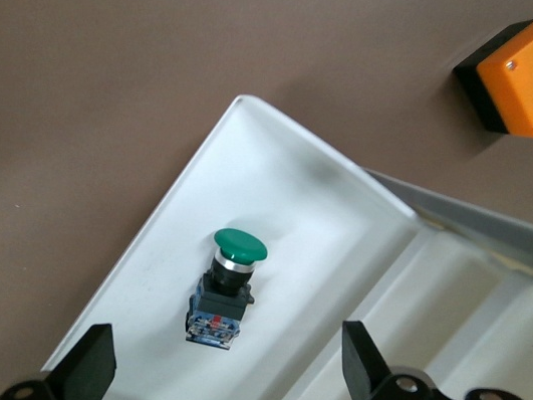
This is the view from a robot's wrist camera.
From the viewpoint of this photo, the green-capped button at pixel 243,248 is 0.251 m away.
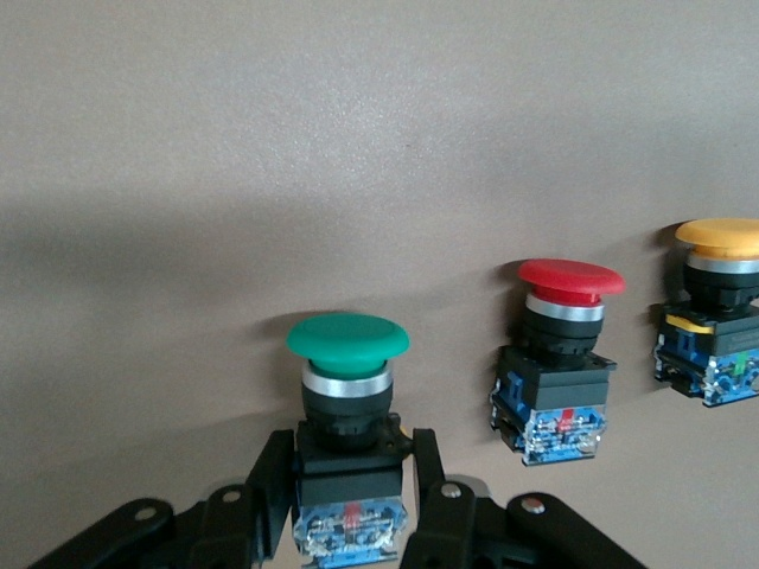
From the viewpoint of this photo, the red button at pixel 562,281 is 0.160 m away.
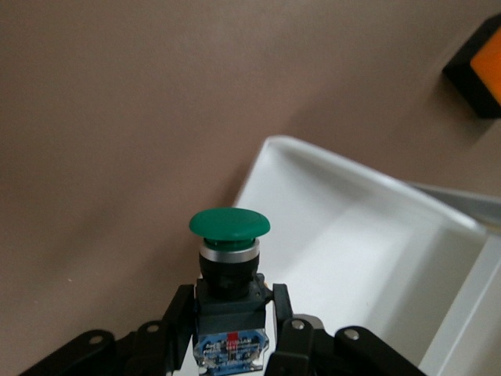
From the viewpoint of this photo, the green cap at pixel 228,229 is 0.134 m away.
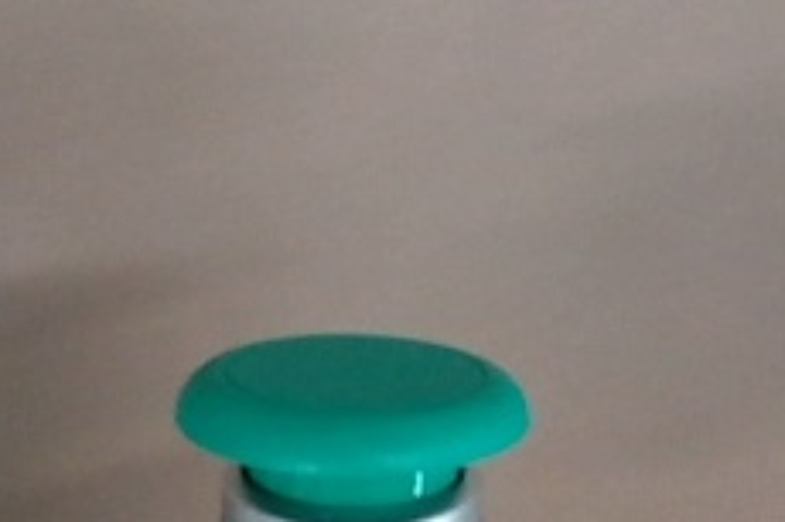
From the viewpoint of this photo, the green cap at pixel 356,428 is 0.135 m away.
